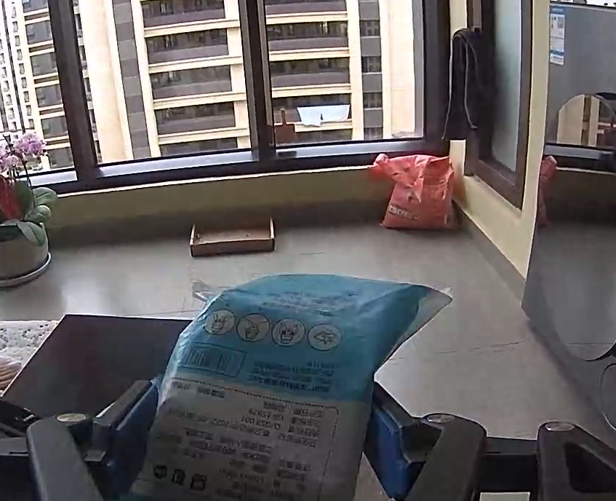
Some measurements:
Compute the depth of the spot at x=467, y=28 in camera coordinates. Give it in feet. Roughly is fine. It's about 5 feet away.
What distance separates the blue-and-white printed plastic packet @ x=276, y=397 from the spot at x=467, y=28 in feet? Roughly is fine. Straight line: 6 feet.
I'd like the distance from the camera to the spot at x=199, y=104. Give it in feet. Roughly is fine. That's 6 feet.
